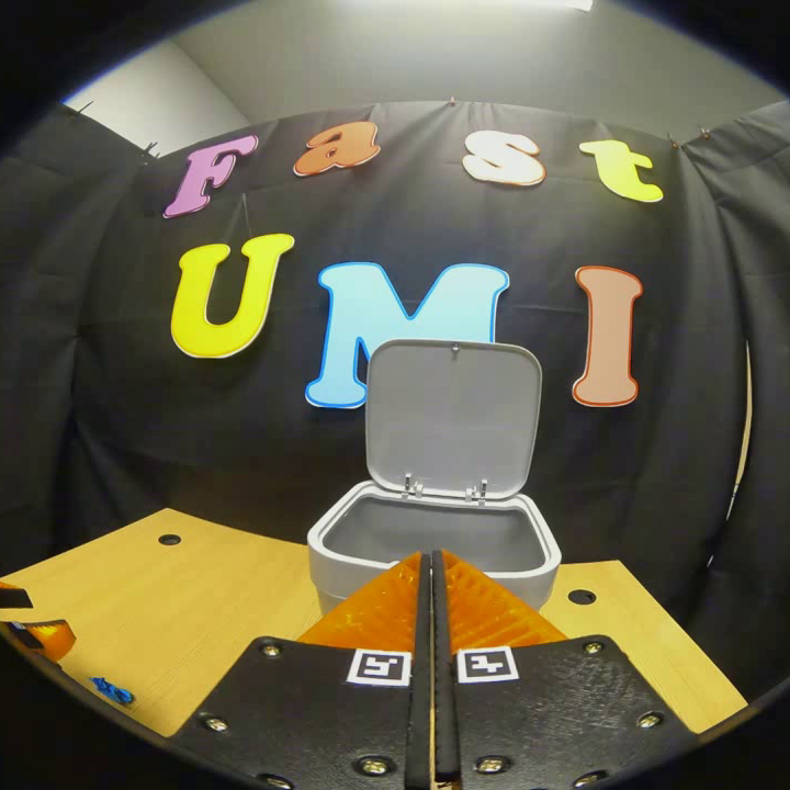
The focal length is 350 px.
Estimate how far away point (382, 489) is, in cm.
39.9
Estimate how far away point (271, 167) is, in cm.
60.7
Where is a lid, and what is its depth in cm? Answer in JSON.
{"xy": [451, 387], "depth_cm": 36.6}
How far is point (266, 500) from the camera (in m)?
0.645
